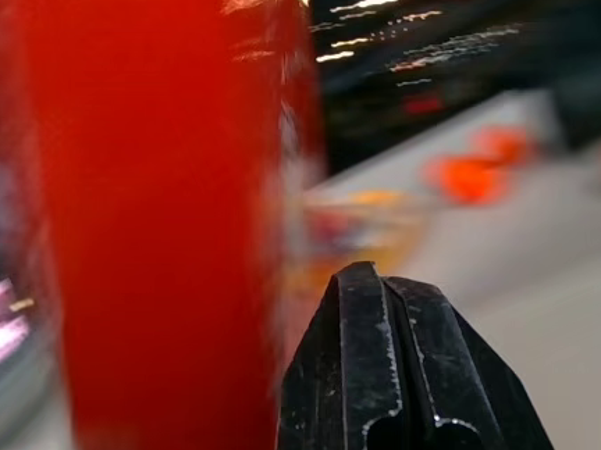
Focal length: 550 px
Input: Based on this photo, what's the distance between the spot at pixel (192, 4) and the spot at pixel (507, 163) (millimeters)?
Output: About 413mm, straight-line.
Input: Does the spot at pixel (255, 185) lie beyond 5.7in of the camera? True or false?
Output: false
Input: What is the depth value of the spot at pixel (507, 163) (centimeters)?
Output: 44.7cm, roughly.
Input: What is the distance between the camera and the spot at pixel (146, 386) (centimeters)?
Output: Roughly 8.4cm from the viewpoint.
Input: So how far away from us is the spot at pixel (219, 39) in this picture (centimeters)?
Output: 8.0cm, roughly.
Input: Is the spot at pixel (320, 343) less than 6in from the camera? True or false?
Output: true
